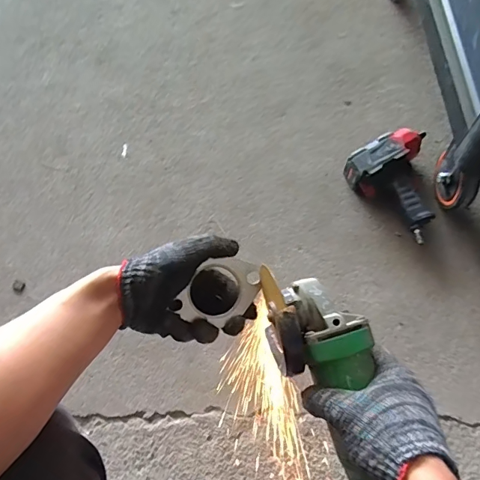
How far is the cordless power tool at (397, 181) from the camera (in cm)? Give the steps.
Edges: (419, 131), (419, 244)
Actual span across the line of sight ≈ 22.1 cm
Span in the image = 244 − 131 = 113 px
Focal length ≈ 420 px
Distance from the camera = focal length × actual span / span in the image = 420 × 22.1 / 113 = 82.1 cm
